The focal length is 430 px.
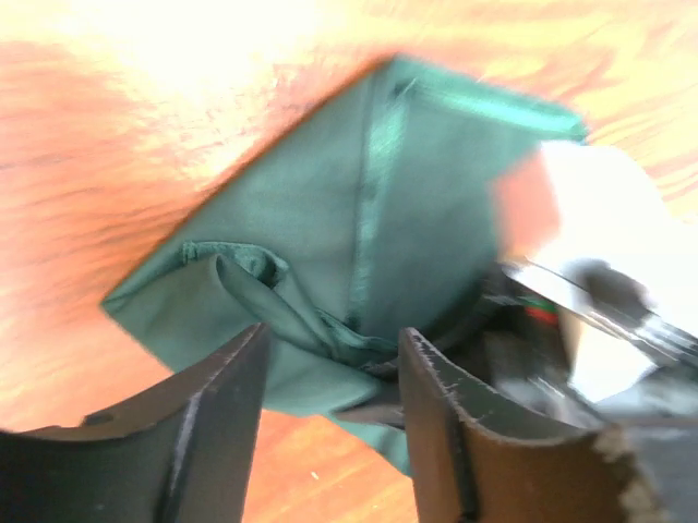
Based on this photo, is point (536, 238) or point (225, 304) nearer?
point (536, 238)

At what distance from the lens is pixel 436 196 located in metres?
0.236

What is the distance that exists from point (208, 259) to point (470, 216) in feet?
0.509

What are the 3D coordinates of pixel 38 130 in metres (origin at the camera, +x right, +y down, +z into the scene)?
(-0.104, -0.044, 0.137)

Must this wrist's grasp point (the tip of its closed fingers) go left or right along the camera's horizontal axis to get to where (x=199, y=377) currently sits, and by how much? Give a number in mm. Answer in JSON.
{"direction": "left", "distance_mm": 27}

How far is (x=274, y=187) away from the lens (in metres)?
0.184

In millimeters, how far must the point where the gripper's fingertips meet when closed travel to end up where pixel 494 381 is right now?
60

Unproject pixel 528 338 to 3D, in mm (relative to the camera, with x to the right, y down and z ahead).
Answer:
(64, 27, 157)

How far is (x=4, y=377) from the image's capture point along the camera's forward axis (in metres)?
0.155

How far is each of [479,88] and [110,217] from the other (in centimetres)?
19.0

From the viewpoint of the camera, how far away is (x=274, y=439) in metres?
0.236

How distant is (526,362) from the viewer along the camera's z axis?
0.499 feet

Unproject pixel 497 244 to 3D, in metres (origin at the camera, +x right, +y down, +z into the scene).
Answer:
(0.092, -0.013, 0.276)

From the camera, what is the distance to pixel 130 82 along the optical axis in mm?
146

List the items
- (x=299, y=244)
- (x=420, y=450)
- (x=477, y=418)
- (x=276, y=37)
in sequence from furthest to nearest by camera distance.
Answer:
(x=299, y=244), (x=276, y=37), (x=420, y=450), (x=477, y=418)

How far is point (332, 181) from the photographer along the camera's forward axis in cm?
19.6

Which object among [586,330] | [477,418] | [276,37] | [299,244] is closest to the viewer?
[477,418]

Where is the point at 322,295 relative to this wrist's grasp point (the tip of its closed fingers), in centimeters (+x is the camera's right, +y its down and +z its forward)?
(-0.9, -0.9, 6.7)

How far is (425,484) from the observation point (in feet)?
0.302

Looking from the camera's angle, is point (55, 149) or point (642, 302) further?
point (55, 149)

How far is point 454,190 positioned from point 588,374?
126 millimetres

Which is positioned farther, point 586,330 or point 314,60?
point 314,60

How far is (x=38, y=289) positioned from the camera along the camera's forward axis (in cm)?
15.2

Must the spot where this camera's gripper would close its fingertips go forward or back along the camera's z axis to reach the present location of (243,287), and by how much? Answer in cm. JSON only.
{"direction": "forward", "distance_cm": 3.4}

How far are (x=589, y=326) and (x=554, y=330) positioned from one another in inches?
1.14

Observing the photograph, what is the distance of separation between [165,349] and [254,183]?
0.077 m

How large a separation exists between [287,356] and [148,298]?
67 mm
